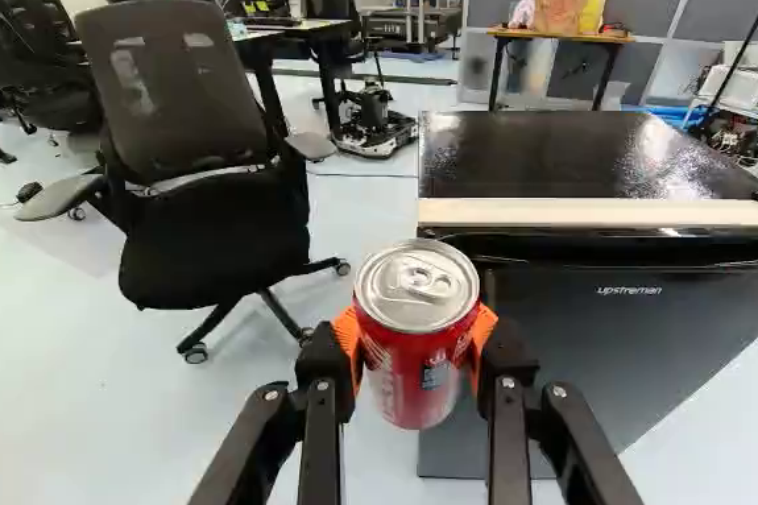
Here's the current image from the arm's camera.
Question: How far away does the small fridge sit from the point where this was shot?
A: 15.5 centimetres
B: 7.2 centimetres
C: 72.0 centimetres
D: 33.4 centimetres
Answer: D

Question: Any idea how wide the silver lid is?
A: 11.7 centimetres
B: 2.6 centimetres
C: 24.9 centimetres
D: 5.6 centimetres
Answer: D

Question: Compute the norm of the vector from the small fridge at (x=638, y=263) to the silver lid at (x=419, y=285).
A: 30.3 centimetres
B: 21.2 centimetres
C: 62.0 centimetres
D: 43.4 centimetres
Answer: A

